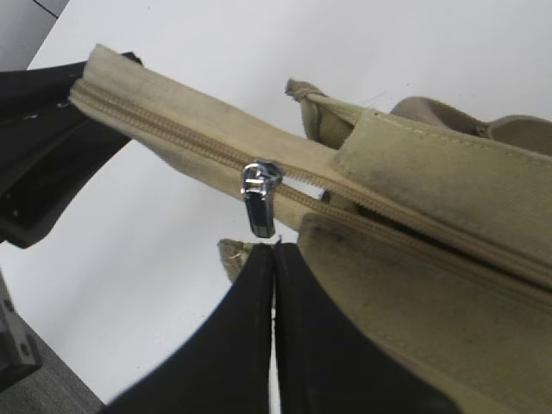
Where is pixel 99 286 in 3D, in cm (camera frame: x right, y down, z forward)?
(-19.0, 10.2, 45.5)

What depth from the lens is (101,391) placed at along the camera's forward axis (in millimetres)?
430

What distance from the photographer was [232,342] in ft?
0.241

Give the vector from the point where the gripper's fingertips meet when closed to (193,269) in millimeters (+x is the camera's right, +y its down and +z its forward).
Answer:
(-81, 51, 292)

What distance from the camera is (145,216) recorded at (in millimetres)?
447

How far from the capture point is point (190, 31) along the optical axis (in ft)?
1.547

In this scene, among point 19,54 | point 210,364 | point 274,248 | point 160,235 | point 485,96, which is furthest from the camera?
point 19,54

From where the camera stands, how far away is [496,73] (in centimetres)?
34.1

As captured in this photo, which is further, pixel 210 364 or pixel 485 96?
pixel 485 96

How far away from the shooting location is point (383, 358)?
0.069 meters

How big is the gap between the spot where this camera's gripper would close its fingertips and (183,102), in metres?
0.062

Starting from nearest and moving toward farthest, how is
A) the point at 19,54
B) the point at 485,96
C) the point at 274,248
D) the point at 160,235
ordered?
the point at 274,248 → the point at 485,96 → the point at 160,235 → the point at 19,54

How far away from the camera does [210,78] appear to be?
1.476 ft

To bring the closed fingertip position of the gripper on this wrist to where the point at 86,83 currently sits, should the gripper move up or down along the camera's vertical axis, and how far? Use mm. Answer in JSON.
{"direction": "up", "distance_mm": 58}

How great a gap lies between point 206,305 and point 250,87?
0.717ft

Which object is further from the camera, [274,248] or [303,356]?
[274,248]

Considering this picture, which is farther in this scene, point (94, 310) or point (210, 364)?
point (94, 310)

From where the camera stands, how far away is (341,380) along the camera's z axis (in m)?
0.062

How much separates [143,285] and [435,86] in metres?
0.335

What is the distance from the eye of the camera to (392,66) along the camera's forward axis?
0.375 meters

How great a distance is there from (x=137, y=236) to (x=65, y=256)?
0.101m

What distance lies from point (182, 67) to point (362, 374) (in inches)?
17.74

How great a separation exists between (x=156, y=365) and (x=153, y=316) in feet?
0.147

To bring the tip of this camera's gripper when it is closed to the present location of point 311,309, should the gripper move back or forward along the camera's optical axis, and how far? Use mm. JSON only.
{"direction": "back", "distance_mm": 36}

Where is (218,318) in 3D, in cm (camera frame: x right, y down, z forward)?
(-1.1, 2.4, 8.1)

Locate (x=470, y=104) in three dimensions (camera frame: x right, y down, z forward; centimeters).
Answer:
(15.5, -7.0, 34.4)

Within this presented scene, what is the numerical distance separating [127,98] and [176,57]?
1.213ft
